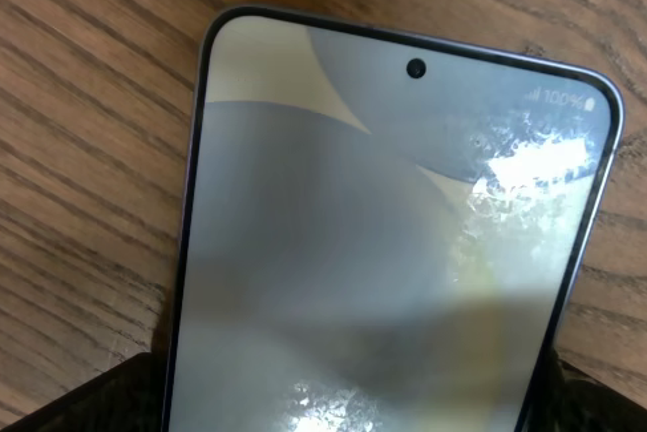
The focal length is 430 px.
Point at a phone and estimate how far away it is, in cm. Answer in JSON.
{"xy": [400, 152], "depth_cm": 8.2}
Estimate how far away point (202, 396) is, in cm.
9.2
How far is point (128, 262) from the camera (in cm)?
9.4
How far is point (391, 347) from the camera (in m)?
0.09
